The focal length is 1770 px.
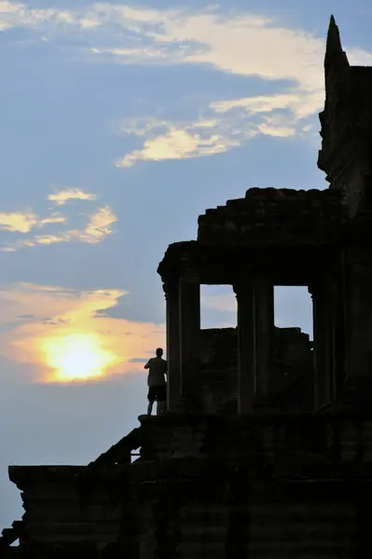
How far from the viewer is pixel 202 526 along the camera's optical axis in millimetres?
40844

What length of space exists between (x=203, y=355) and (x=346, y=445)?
61.1 feet

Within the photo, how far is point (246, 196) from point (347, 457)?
6.98 m

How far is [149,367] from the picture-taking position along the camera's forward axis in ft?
155

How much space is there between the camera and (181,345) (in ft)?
141

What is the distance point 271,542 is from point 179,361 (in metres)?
5.87

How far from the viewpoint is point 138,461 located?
4272cm

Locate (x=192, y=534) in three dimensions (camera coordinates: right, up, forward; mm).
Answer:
(151, -5884, 40812)

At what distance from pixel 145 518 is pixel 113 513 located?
1.26 m

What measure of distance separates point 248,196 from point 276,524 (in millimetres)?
8115

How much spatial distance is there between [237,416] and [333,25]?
37.0ft

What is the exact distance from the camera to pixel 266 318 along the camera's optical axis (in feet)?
140

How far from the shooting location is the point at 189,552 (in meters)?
40.9

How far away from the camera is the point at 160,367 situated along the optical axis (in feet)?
154

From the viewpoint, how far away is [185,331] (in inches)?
1695

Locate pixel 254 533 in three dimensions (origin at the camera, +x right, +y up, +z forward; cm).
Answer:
(156, -584, 4066)

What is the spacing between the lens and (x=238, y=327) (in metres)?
45.5

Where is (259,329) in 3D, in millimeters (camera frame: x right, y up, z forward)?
(1774, -1201, 42594)
